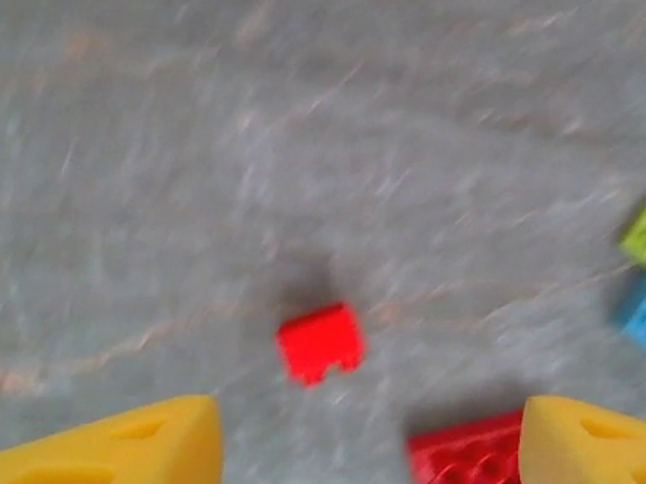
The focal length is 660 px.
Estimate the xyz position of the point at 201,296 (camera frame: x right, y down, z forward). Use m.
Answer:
(-0.053, 0.023, 0.295)

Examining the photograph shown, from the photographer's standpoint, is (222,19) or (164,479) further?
(222,19)

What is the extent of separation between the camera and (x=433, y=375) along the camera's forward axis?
29.8cm

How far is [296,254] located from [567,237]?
125 millimetres

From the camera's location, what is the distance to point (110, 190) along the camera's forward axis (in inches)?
11.59

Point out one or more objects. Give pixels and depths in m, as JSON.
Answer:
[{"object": "small red brick", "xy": [320, 341], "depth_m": 0.265}]

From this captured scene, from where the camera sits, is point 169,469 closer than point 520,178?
Yes

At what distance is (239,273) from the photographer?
296 millimetres

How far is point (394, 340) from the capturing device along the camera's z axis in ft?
0.976

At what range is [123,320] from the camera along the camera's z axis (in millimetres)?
294

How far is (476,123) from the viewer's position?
0.300m

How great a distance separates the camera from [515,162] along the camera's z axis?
0.986ft

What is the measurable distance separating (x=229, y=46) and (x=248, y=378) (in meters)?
0.148

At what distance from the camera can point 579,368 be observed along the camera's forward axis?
0.984 feet

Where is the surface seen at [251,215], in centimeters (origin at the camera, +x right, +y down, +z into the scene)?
(-3.1, -1.2, 29.6)

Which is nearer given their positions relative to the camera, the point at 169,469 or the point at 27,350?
the point at 169,469

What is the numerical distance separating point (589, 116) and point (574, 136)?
0.041 ft

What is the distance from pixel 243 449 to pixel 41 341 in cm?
9.8
